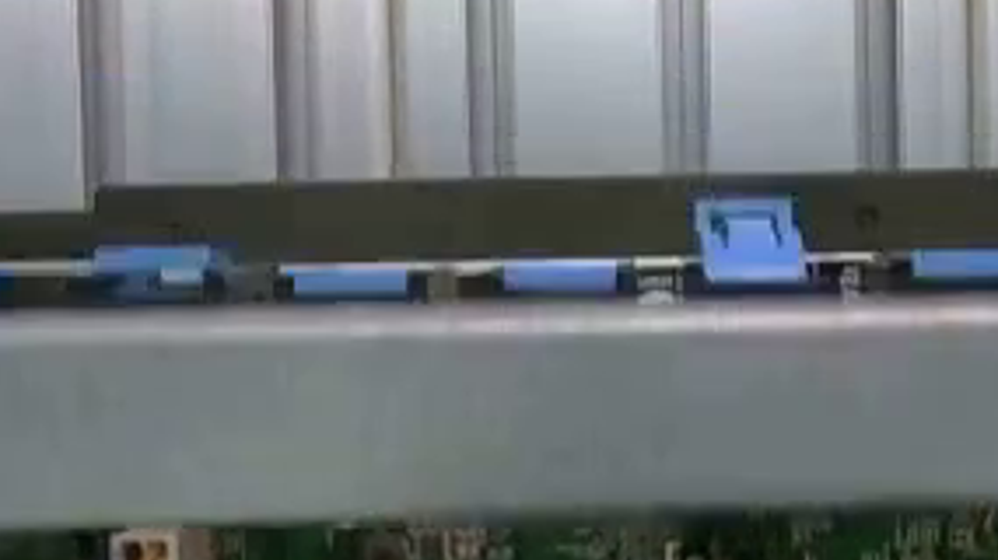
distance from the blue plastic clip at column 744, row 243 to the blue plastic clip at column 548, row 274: 24mm
